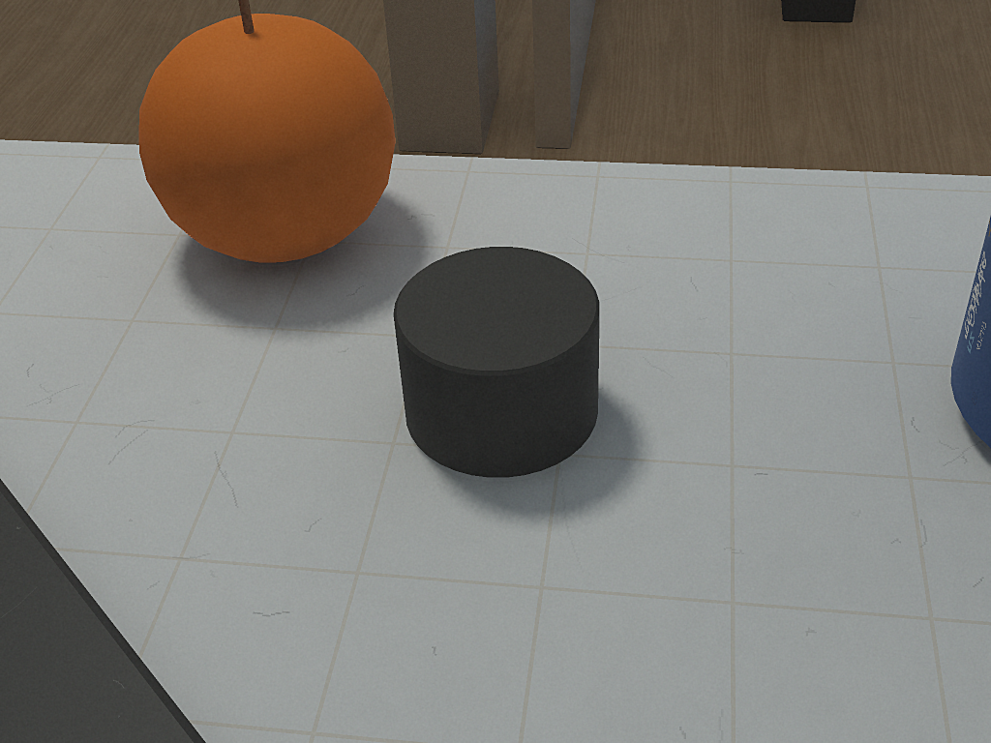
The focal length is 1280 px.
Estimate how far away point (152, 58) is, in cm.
211.9
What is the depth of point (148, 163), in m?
0.32
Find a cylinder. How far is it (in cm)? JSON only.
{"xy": [498, 360], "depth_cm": 26.6}
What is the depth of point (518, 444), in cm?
27.7
